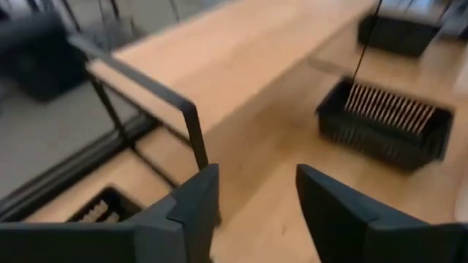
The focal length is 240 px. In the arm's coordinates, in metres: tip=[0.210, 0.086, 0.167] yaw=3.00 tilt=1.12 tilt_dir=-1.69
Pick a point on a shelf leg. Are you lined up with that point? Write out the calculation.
Shelf leg: at (194, 131)
Spot straight below the gripper: below the picture
Offset right in the picture ≈ -0.040 m
Offset up in the picture ≈ 0.053 m
Picture right, in the arm's axes = (cos(yaw), sin(yaw)) = (cos(3.00), sin(3.00)) = (-0.990, 0.141)
Picture up, in the arm's axes = (-sin(yaw), cos(yaw)) = (-0.141, -0.990)
Move = offset right × picture right + offset up × picture up = -0.040 × (-0.990, 0.141) + 0.053 × (-0.141, -0.990) = (0.032, -0.058) m
Goal = tip + move = (0.210, 0.086) + (0.032, -0.058) = (0.242, 0.028) m
Distance to move = √(0.032² + (-0.058)²) = 0.066 m
Lined up (within 0.02 m)? 0.066 ≥ 0.02, so no
